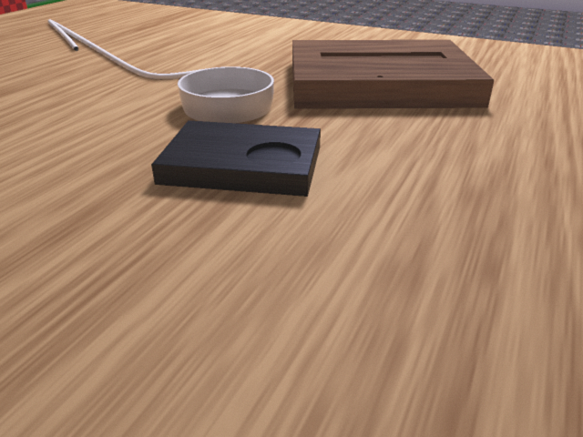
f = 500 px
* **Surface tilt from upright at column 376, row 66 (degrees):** 90 deg
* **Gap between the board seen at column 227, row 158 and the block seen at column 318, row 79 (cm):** 7.2 centimeters
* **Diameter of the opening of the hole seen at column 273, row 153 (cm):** 3.5 centimeters
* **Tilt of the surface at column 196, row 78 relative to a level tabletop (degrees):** 88 deg
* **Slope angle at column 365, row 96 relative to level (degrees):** 90 deg
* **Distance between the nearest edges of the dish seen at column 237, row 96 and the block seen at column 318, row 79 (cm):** 1.7 centimeters
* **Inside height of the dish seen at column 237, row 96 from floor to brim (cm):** 1.9 centimeters
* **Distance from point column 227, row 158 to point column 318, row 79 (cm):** 14.0 centimeters
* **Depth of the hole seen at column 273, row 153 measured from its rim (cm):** 0.4 centimeters
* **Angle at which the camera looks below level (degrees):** 33 deg
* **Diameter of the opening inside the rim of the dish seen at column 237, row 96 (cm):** 7.5 centimeters
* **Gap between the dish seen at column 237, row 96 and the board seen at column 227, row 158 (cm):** 2.9 centimeters
